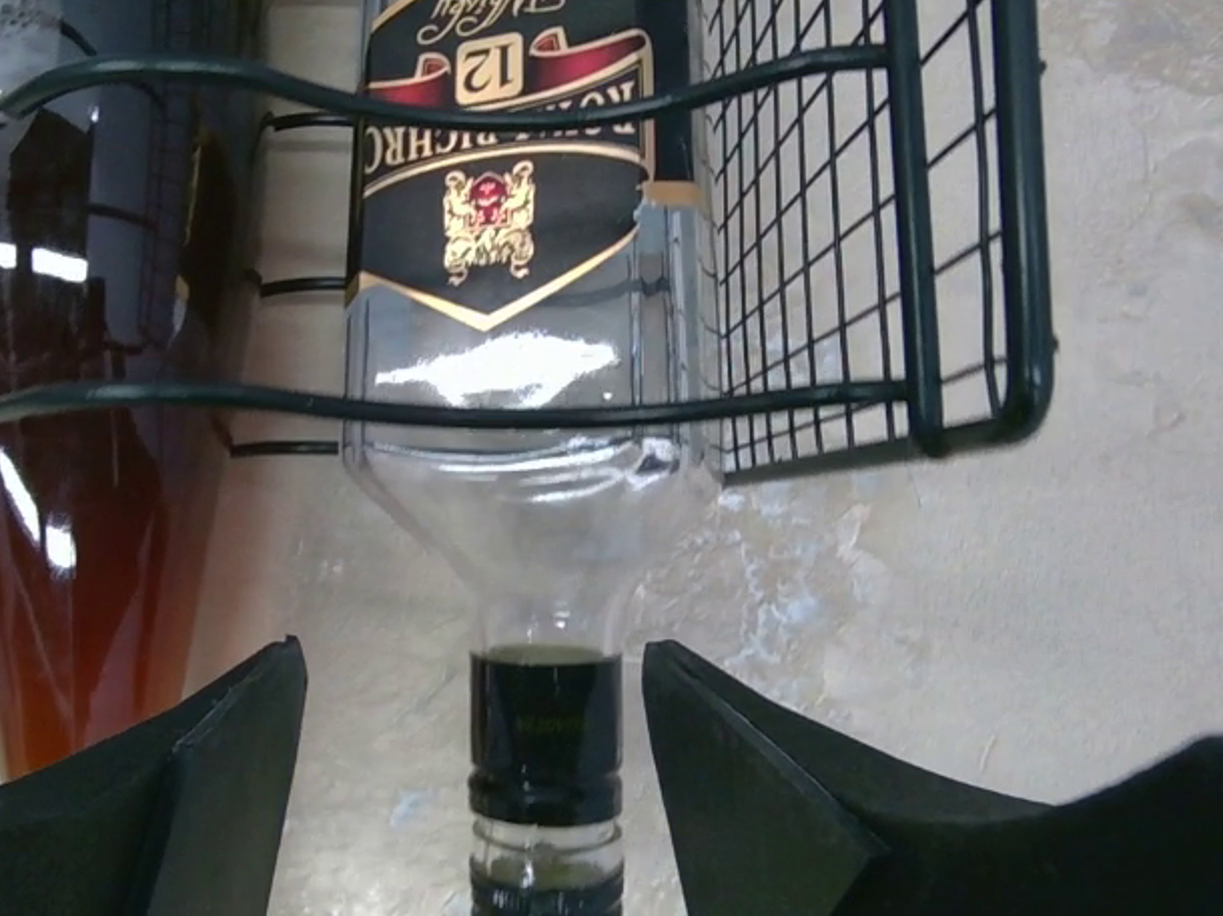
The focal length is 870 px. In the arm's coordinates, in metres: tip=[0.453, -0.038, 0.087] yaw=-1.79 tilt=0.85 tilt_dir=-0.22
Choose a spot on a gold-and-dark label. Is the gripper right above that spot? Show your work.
Gold-and-dark label: at (498, 213)
Where the gripper would land: (472, 648)
Offset right in the image ≈ 0.005 m
Offset up in the image ≈ 0.075 m
Image right, in the arm's axes = (cos(yaw), sin(yaw)) = (cos(-1.79), sin(-1.79)) = (-0.217, -0.976)
Image up, in the arm's axes = (-sin(yaw), cos(yaw)) = (0.976, -0.217)
Move = offset right × image right + offset up × image up = 0.005 × (-0.217, -0.976) + 0.075 × (0.976, -0.217) = (0.072, -0.021) m
New position = tip + move = (0.453, -0.038) + (0.072, -0.021) = (0.525, -0.059) m
Length of the move = √(0.072² + (-0.021)²) = 0.075 m
Lined up (within 0.02 m)? 0.075 ≥ 0.02, so no
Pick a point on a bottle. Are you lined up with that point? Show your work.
Bottle: at (73, 219)
Where the gripper would land: (472, 648)
Offset right in the image ≈ -0.071 m
Offset up in the image ≈ 0.078 m
Image right, in the arm's axes = (cos(yaw), sin(yaw)) = (cos(-1.79), sin(-1.79)) = (-0.217, -0.976)
Image up, in the arm's axes = (-sin(yaw), cos(yaw)) = (0.976, -0.217)
Move = offset right × image right + offset up × image up = -0.071 × (-0.217, -0.976) + 0.078 × (0.976, -0.217) = (0.092, 0.052) m
New position = tip + move = (0.453, -0.038) + (0.092, 0.052) = (0.545, 0.014) m
Length of the move = √(0.092² + 0.052²) = 0.106 m
Lined up (within 0.02 m)? 0.106 ≥ 0.02, so no
